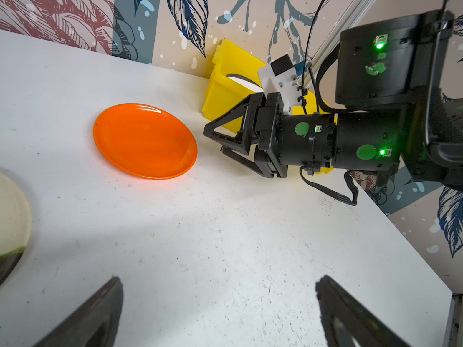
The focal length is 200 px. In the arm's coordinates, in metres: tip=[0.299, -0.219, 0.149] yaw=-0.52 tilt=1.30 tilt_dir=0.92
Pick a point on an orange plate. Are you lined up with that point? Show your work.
Orange plate: pixel (145, 141)
Spot straight below the gripper: (153, 335)
Offset right in the image ≈ -0.070 m
Offset up in the image ≈ 0.226 m
Image right, in the arm's axes = (cos(yaw), sin(yaw)) = (cos(-0.52), sin(-0.52)) = (0.868, -0.497)
Image up, in the arm's axes = (-sin(yaw), cos(yaw)) = (0.497, 0.868)
Move = offset right × image right + offset up × image up = -0.070 × (0.868, -0.497) + 0.226 × (0.497, 0.868) = (0.052, 0.231) m
New position = tip + move = (0.299, -0.219) + (0.052, 0.231) = (0.351, 0.012) m
Distance to move = √(0.052² + 0.231²) = 0.237 m
Lined up (within 0.02 m)? 0.237 ≥ 0.02, so no
